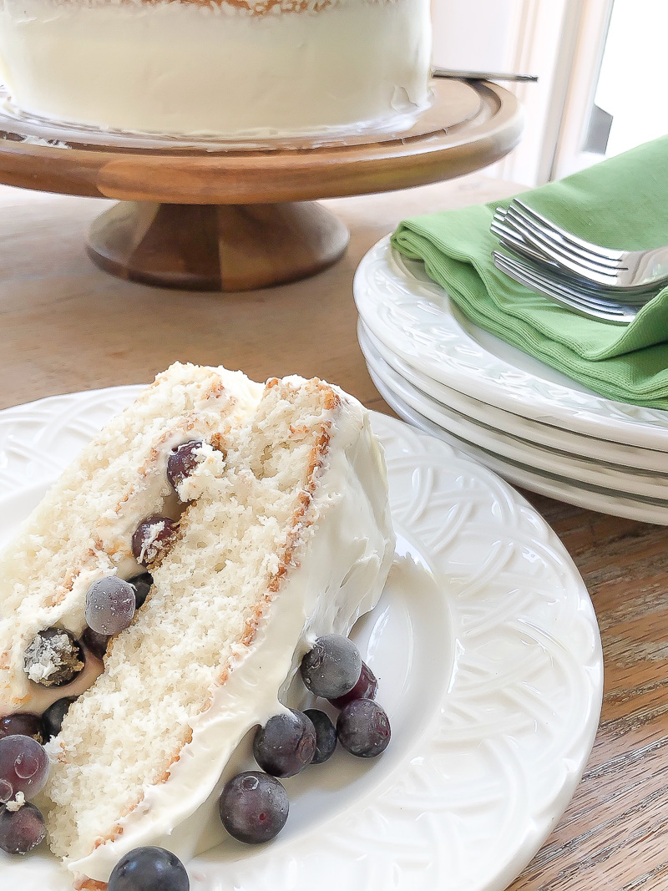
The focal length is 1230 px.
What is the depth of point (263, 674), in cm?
33.1
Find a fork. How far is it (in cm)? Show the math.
Pixel: (558, 270)
Edges: (490, 227), (643, 304)
Size in the image = √((643 − 490)² + (304 − 227)²) = 171 px
True size ≈ 6.8 cm
Depth = focal length × true size ÷ size in the image = 1230 × 6.8 ÷ 171 = 48.9 cm
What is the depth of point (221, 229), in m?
0.567
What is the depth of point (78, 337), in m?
0.527
